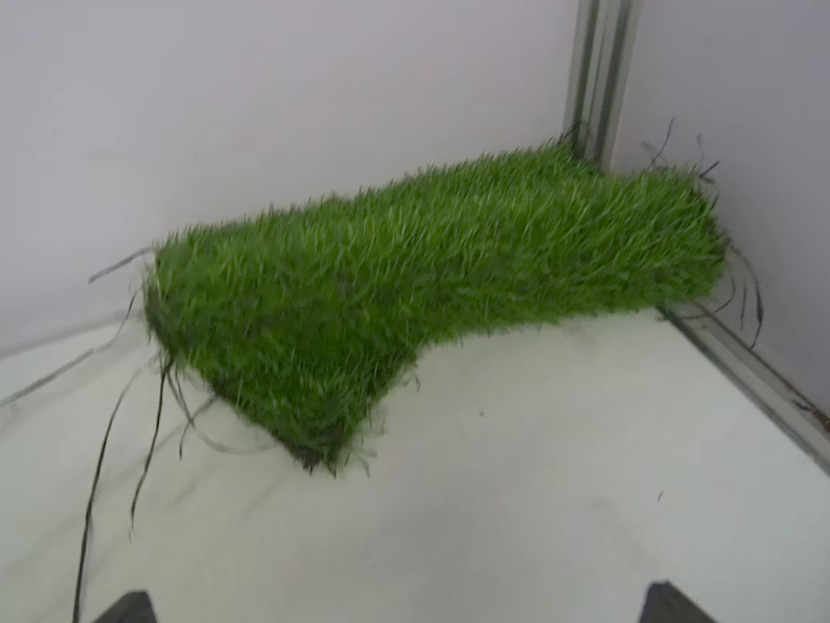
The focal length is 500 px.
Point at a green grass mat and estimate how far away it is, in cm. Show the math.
Location: (428, 277)
Opposite edges: (189, 368), (723, 233)
Span in pixels = √((723 - 189)² + (368 - 233)²) = 551 px
Real span ≈ 30.6 cm
Distance = focal length · real span / span in pixels = 500 · 30.6 / 551 = 27.8 cm
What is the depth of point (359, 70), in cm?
34.0
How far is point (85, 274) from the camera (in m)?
0.363
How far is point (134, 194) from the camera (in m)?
0.340
